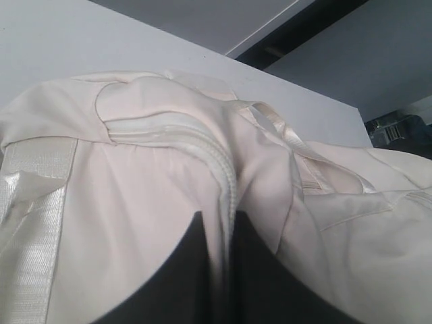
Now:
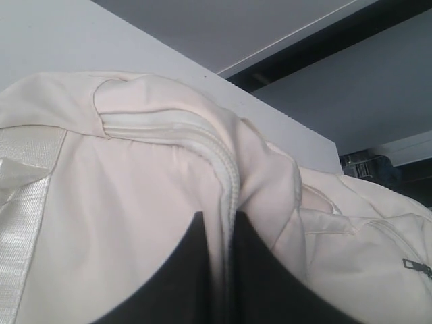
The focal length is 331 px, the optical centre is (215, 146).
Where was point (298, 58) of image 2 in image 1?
[308, 24]
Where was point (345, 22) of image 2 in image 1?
out of view
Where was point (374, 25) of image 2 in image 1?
out of view
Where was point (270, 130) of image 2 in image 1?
[283, 104]
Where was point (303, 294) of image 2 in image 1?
on the gripper
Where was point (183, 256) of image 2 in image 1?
on the gripper
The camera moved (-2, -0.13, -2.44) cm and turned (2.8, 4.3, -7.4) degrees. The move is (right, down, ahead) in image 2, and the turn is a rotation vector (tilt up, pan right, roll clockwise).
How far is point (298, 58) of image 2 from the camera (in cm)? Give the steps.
In image 1: (308, 24)
Lens distortion: small
With the camera's turn undone = (308, 24) rotated by (-2.8, -4.3, 7.4) degrees = (294, 55)
Parallax in x = 294 - 298 = -4 px, too small to triangulate
Estimated depth: about 115.9 cm
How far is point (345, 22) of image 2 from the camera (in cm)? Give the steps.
In image 1: out of view, so can't triangulate
Estimated depth: about 101.0 cm
